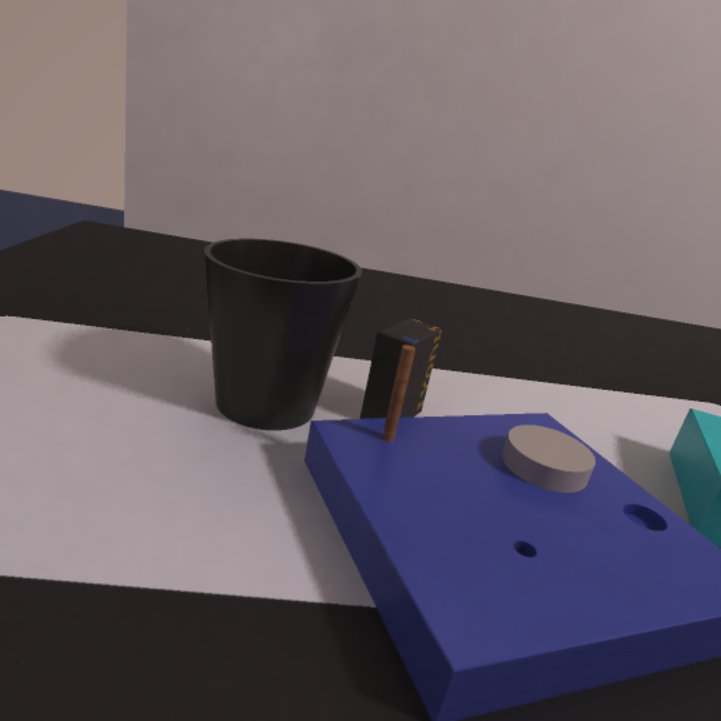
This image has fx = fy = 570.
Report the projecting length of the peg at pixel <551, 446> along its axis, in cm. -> About 1.1 cm
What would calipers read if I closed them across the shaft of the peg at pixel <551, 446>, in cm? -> About 4.0 cm
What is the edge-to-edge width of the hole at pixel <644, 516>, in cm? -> About 1.8 cm
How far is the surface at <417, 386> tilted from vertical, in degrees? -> About 0°
